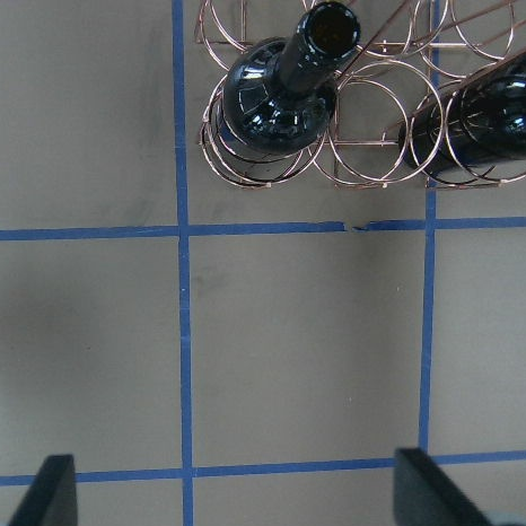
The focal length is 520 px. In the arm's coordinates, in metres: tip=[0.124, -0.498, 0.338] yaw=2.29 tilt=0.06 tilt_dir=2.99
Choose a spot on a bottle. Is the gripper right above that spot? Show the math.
Bottle: at (281, 90)
Where the gripper would land: (191, 312)
Offset right in the image ≈ 0.046 m
Offset up in the image ≈ 0.150 m
Image right, in the arm's axes = (cos(yaw), sin(yaw)) = (cos(2.29), sin(2.29)) = (-0.659, 0.752)
Image up, in the arm's axes = (-sin(yaw), cos(yaw)) = (-0.752, -0.659)
Move = offset right × image right + offset up × image up = 0.046 × (-0.659, 0.752) + 0.150 × (-0.752, -0.659) = (-0.143, -0.064) m
New position = tip + move = (0.124, -0.498) + (-0.143, -0.064) = (-0.019, -0.562) m
Distance to move = √((-0.143)² + (-0.064)²) = 0.157 m
Lined up (within 0.02 m)? 0.157 ≥ 0.02, so no
